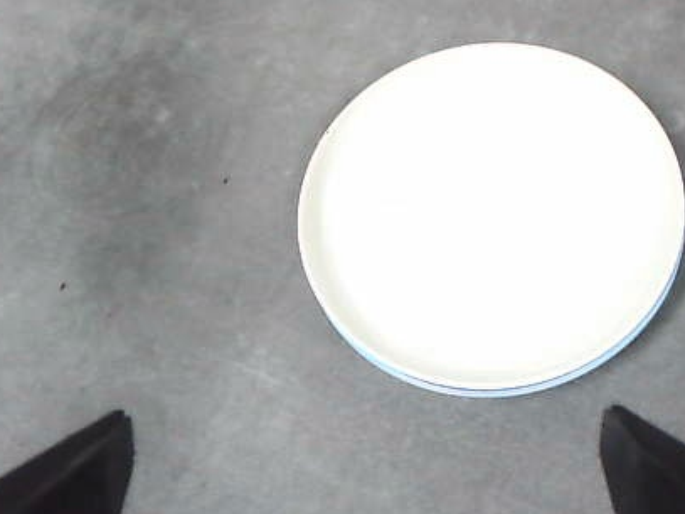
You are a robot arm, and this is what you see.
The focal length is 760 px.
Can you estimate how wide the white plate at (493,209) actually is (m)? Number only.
0.210

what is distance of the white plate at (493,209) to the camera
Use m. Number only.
0.433

